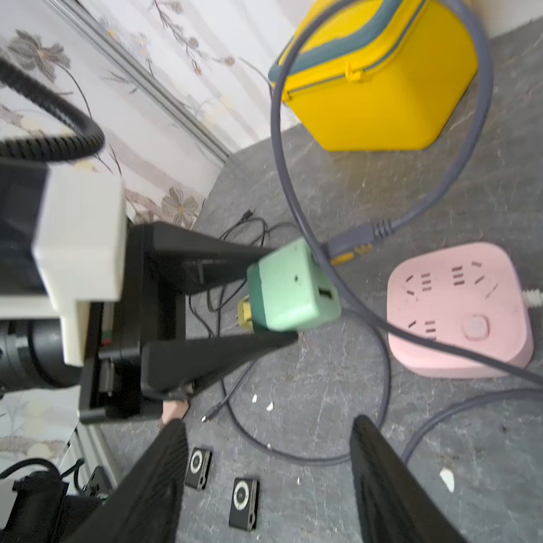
What depth does the camera see the pink strip at?
A: 155 millimetres
B: 240 millimetres
B: 240 millimetres

Can you tell me how I should move the hand, sideways, vertically and forward or back, to get to the green charger?
10 millimetres to the right; 10 millimetres up; 65 millimetres forward.

For alignment with the pink strip, is a left correction of the hand required?
A: Yes
B: No
B: No

